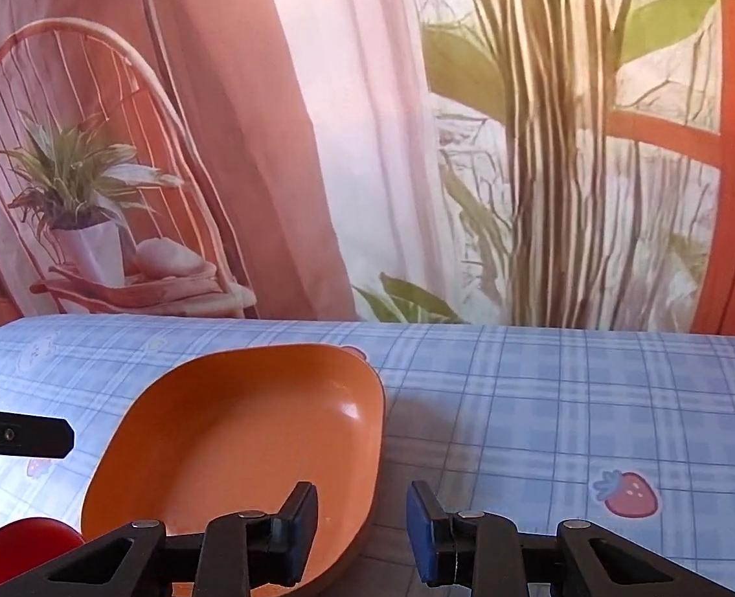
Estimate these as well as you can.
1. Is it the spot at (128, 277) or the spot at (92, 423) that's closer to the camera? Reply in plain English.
The spot at (92, 423) is closest.
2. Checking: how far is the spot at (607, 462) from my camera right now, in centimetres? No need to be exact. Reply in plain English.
Roughly 20 cm.
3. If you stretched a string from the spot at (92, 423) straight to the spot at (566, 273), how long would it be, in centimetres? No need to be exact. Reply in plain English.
Somewhere around 35 cm.
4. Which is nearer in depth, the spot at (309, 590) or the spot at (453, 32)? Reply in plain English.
The spot at (309, 590) is closer to the camera.
